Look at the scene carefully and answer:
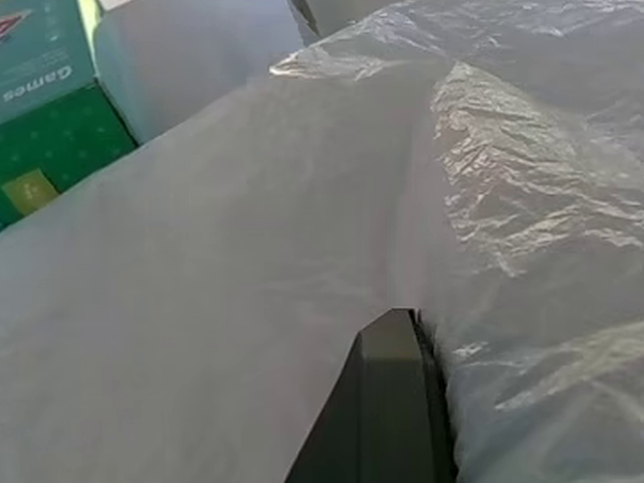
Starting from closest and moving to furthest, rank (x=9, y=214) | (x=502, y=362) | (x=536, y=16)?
1. (x=502, y=362)
2. (x=536, y=16)
3. (x=9, y=214)

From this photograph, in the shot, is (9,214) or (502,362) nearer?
(502,362)

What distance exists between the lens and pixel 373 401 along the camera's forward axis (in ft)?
0.229

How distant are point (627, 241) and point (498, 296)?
17mm

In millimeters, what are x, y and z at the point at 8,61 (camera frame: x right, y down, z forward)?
(-148, -85, 341)

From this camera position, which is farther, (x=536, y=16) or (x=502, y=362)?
(x=536, y=16)

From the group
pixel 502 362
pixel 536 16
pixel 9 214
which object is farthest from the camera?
pixel 9 214

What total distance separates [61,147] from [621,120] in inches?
10.28

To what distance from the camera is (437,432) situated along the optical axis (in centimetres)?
6.7

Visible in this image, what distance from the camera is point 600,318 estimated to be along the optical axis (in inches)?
2.82

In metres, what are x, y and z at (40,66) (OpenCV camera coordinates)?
(-0.128, -0.079, 0.329)

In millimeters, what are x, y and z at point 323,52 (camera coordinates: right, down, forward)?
(1, -44, 165)

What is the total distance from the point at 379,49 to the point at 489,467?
114 mm

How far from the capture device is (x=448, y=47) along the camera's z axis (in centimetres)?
15.1

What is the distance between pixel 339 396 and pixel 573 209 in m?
0.039

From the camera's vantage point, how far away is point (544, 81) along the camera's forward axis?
13.5 centimetres

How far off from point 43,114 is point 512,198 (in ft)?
0.872

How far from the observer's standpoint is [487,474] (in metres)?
0.062

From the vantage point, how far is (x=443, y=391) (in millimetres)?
73

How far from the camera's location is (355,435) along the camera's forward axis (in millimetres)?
67

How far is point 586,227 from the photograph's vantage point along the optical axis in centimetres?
8.4

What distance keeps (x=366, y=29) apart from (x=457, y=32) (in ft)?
0.074
